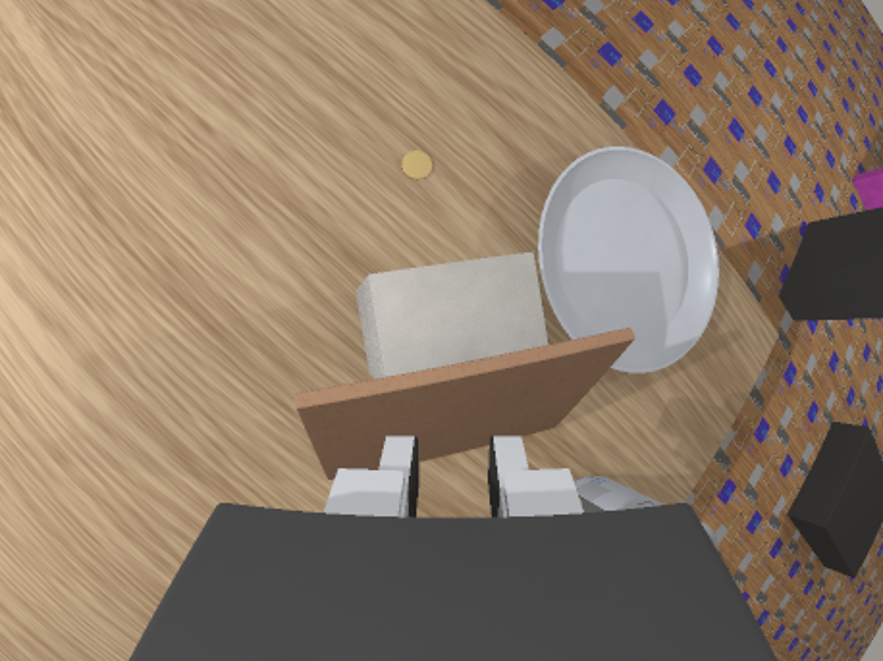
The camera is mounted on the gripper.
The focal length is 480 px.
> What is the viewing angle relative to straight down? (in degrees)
14
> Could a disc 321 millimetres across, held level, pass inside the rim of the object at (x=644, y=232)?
No
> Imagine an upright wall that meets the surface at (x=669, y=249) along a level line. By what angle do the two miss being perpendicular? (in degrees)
0
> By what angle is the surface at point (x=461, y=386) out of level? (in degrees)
57
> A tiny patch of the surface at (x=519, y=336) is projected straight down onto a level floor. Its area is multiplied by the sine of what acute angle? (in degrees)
90
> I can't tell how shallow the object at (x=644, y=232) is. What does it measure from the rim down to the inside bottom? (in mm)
15
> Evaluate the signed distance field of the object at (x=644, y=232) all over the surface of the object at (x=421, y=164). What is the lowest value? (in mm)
77
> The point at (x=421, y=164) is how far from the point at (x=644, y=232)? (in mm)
176
